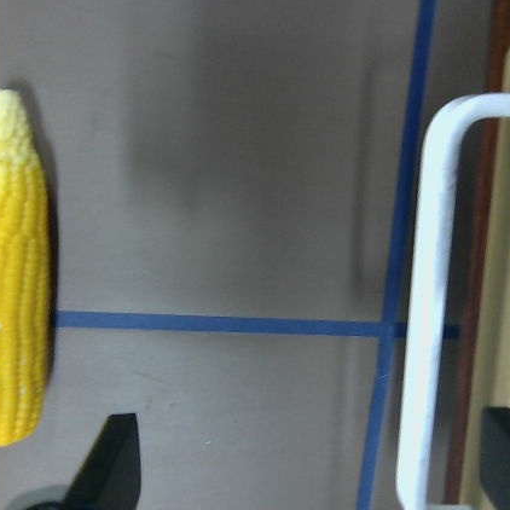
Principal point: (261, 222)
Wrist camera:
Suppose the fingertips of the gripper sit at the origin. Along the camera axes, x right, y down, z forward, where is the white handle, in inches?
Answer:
(1.9, -1.3, 1.3)
